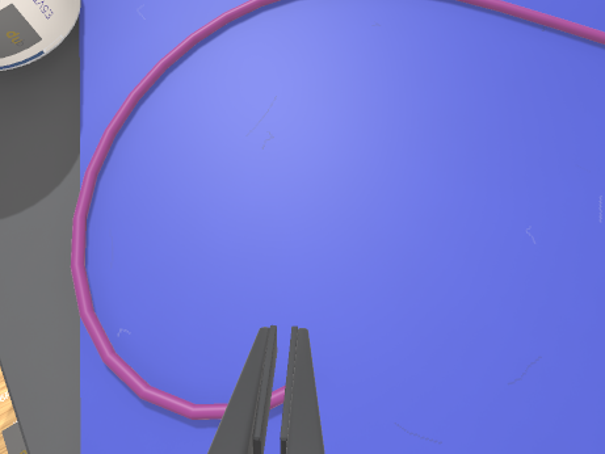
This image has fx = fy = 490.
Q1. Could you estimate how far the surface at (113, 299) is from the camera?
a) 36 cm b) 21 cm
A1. b) 21 cm

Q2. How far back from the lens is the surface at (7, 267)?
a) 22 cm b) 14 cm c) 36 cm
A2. a) 22 cm

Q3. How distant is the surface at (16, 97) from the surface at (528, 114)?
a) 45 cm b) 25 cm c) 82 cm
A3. b) 25 cm

